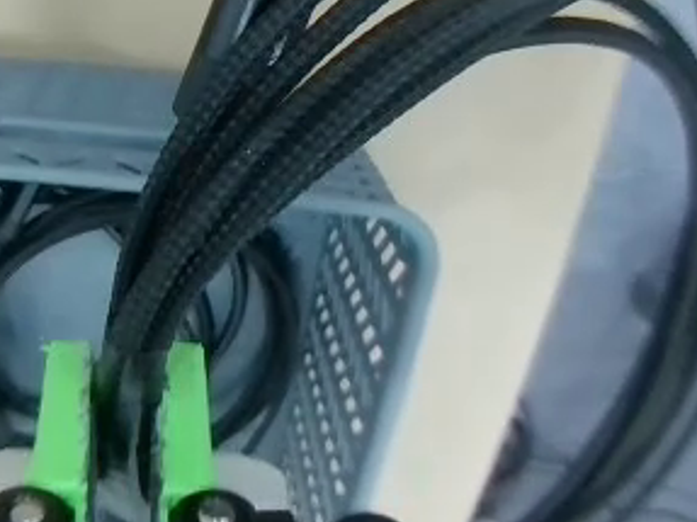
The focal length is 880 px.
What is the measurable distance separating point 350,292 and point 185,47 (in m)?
0.12

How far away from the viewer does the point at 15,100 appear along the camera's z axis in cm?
30.8

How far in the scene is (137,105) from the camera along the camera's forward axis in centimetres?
32.2

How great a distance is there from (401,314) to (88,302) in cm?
18.2

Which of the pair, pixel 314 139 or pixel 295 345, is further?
pixel 295 345

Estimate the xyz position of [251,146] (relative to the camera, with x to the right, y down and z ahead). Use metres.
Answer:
(-0.013, -0.015, 0.118)

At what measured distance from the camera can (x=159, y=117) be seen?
0.31m

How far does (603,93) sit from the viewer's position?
40.0 cm

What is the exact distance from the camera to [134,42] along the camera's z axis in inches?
13.98

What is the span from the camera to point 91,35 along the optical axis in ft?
1.15

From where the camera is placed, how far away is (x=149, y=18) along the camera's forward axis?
350 mm

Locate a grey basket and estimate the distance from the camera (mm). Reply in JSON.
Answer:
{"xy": [105, 173], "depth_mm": 256}

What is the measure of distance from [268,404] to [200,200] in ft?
1.10

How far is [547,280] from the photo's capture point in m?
0.45

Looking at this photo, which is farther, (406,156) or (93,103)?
(406,156)

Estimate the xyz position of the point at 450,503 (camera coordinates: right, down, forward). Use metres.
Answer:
(0.065, 0.149, 0.528)

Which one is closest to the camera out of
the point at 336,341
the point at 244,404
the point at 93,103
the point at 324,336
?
the point at 93,103

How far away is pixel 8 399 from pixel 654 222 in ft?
3.91
